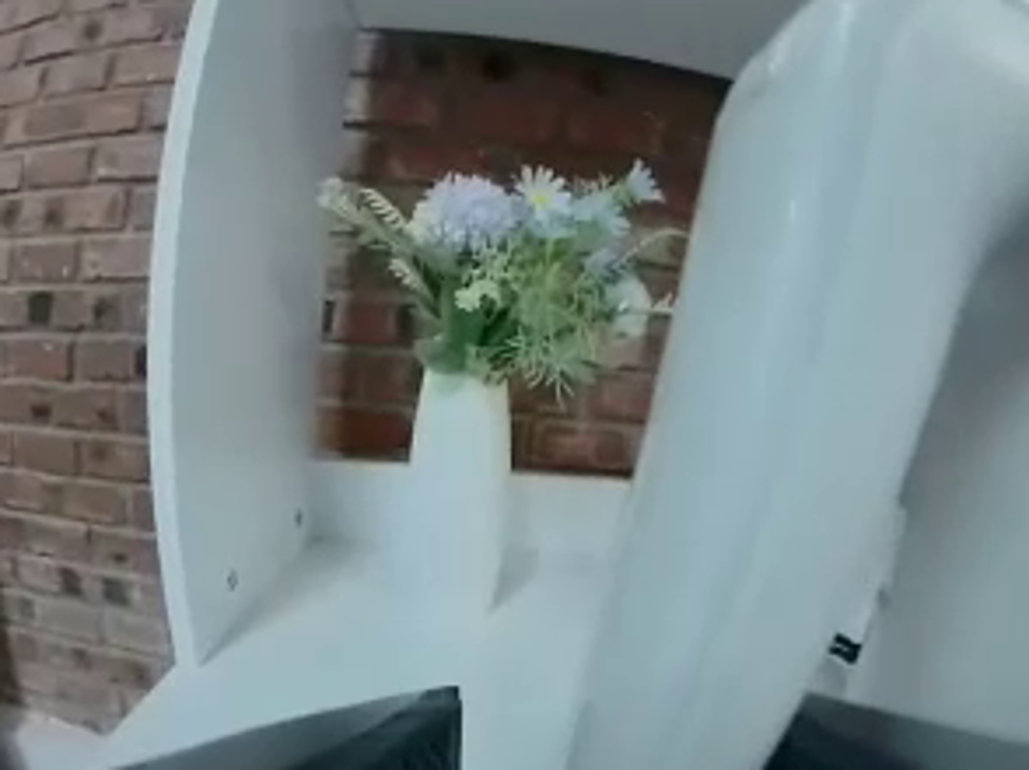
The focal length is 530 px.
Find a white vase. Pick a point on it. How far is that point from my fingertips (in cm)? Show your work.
Where the fingertips would meet: pixel (632, 663), depth: about 11.0 cm
White vase: pixel (460, 453), depth: about 35.9 cm
Ahead = object depth - fingertip depth = 35.9 - 11.0 = 24.9 cm
Right of the fingertips: about -10.2 cm
Down from the fingertips: about -3.1 cm
Straight-line distance = sqrt(ahead^2 + right^2 + down^2) = sqrt(24.9^2 + (-10.2)^2 + (-3.1)^2) = 27.1 cm
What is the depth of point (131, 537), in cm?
52.9
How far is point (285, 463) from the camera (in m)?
0.41
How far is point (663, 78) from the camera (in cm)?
54.9
